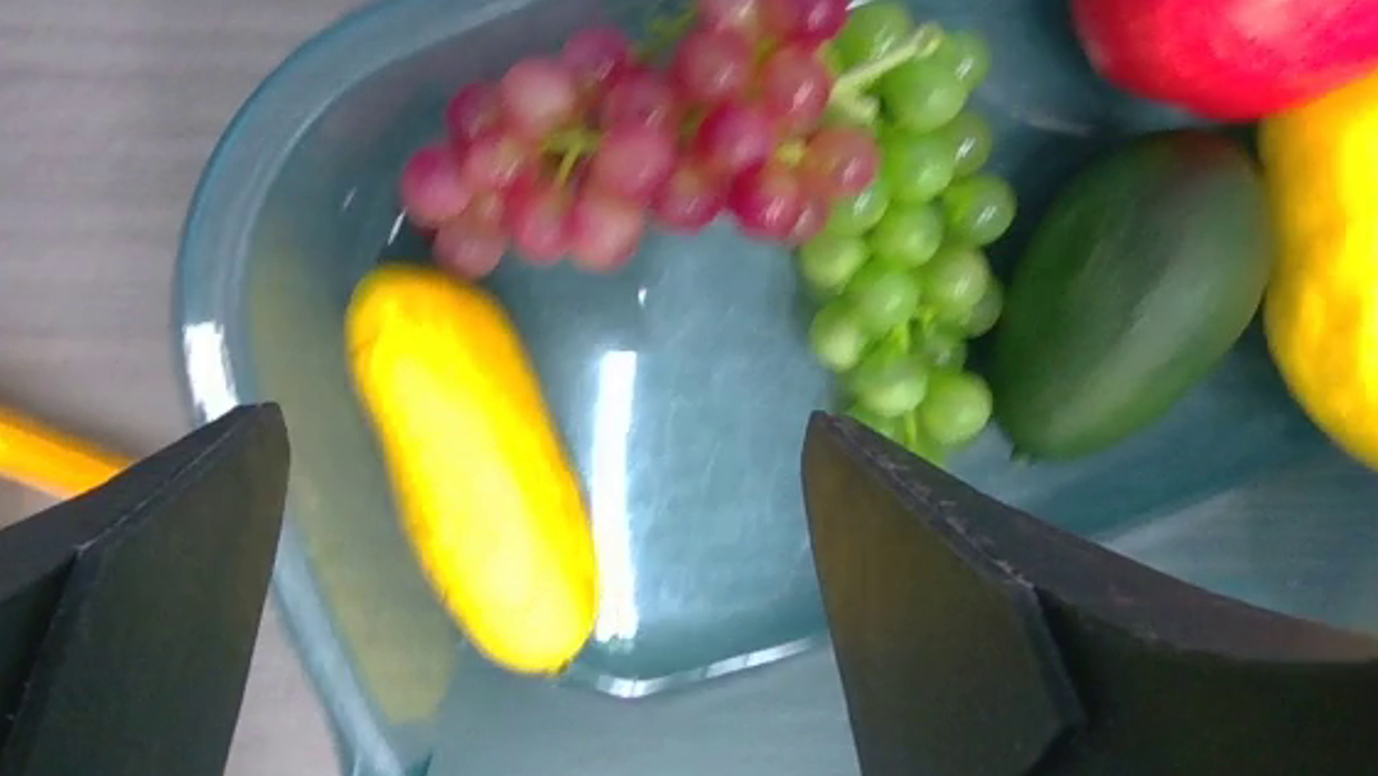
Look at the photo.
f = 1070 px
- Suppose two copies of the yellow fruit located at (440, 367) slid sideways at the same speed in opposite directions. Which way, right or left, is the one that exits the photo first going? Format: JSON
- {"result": "left"}
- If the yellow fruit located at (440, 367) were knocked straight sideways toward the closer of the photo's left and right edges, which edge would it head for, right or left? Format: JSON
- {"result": "left"}
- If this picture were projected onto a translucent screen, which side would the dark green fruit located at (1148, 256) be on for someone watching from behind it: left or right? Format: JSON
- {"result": "left"}
